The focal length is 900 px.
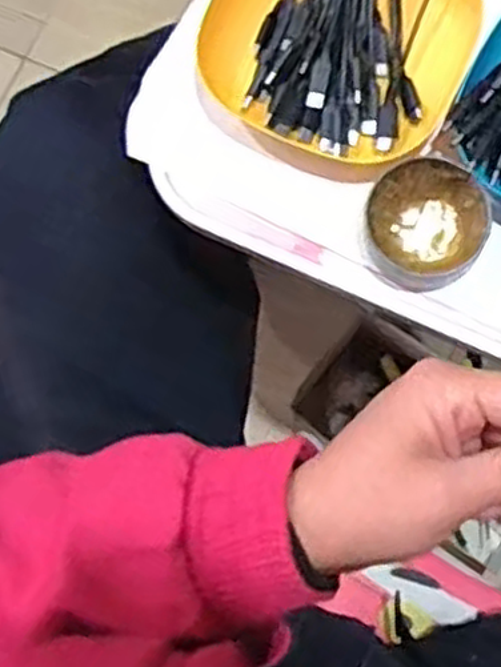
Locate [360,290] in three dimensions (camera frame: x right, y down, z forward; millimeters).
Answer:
(59, -23, 476)

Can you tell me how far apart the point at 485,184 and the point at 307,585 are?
22.1 centimetres

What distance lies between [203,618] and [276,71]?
0.277m

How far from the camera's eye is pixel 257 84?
1.567 feet

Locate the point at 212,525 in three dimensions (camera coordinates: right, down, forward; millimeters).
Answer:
(-13, 72, 354)

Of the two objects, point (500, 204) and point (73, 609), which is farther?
point (500, 204)

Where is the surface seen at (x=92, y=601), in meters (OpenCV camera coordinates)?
(-0.058, 0.100, 0.362)

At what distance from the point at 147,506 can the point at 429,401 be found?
11.8 cm

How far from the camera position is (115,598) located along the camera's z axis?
36.2 centimetres

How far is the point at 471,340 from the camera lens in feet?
1.521

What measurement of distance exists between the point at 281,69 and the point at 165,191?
90mm

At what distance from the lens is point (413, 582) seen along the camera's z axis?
62.3cm

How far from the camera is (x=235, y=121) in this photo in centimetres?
48.1

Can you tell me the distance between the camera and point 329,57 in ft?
1.552

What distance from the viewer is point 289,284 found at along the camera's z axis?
3.011ft

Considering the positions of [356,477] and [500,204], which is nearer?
[356,477]

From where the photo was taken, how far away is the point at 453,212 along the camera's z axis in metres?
0.466

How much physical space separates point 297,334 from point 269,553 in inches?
23.87

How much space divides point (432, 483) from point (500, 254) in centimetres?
17.7

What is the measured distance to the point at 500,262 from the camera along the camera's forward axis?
0.459 meters
